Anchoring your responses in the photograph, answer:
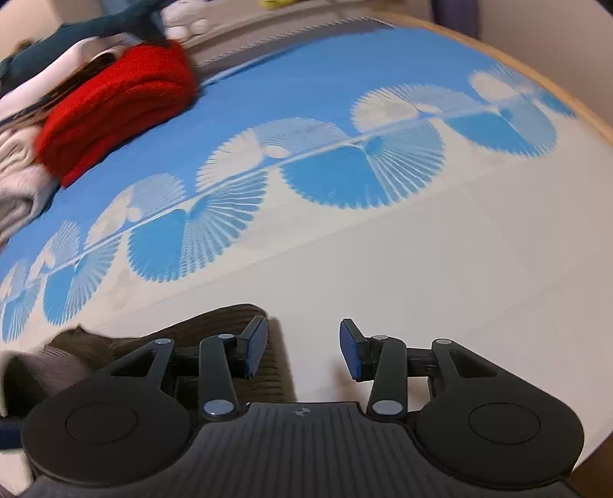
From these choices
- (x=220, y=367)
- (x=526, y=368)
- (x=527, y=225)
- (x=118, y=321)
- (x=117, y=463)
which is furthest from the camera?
(x=118, y=321)

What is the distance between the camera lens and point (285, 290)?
326 mm

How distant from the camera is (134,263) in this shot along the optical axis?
42.0 cm

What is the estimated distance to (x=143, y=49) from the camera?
646mm

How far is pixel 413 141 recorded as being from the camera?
41.1 cm

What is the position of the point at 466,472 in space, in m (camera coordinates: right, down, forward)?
(0.029, 0.038, 0.035)

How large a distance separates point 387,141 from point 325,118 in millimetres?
144

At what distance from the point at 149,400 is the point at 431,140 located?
1.567 feet

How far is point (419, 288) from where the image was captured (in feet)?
0.937

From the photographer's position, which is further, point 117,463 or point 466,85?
point 466,85

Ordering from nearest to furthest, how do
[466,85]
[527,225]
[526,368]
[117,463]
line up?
[117,463] < [526,368] < [527,225] < [466,85]

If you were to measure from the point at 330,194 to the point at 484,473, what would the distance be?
37.7cm

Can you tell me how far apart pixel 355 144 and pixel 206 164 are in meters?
0.280

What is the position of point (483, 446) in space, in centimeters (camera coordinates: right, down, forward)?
(3.6, 3.7, 4.0)

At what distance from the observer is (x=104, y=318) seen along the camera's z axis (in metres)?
0.373

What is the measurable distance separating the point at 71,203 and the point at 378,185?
0.828 metres

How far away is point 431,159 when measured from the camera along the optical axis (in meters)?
0.380

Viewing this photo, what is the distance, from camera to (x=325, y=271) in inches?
12.83

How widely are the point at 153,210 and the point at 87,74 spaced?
2.072ft

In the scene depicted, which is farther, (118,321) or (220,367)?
(118,321)

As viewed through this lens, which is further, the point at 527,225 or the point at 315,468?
the point at 527,225

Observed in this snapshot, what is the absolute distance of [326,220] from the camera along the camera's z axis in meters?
0.365

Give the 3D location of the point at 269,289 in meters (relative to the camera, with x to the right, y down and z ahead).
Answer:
(-0.038, 0.036, 0.332)
